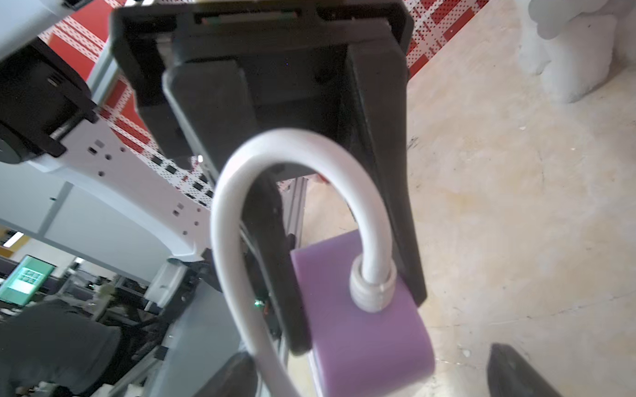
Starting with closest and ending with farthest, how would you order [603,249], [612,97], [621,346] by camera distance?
1. [621,346]
2. [603,249]
3. [612,97]

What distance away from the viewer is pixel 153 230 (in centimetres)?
44.4

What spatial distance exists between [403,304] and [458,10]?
66.9 cm

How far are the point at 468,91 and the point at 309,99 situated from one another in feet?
1.286

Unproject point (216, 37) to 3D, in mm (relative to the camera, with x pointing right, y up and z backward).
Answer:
(-29, 44, -98)

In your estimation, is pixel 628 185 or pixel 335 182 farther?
pixel 628 185

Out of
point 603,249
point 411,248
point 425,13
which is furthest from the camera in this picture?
point 425,13

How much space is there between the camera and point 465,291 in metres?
0.263

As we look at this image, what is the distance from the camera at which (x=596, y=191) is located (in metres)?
0.212

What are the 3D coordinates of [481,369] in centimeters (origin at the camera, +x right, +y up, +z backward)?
(12.5, -12.2, -21.9)

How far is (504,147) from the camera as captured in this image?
1.025 ft

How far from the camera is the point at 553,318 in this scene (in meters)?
0.195

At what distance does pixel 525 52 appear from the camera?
32.3cm

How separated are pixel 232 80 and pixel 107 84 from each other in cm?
73.3

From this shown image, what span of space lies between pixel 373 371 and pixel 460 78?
0.482m

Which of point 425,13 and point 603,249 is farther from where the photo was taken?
point 425,13

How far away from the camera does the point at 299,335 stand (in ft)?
0.283

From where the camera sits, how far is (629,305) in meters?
0.164

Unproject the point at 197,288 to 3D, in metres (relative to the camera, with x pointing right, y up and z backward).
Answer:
(-0.336, -0.242, -0.960)

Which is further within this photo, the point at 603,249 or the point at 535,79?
the point at 535,79

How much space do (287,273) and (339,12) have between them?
8.5cm

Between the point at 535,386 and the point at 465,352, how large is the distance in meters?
0.195

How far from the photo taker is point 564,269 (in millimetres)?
204
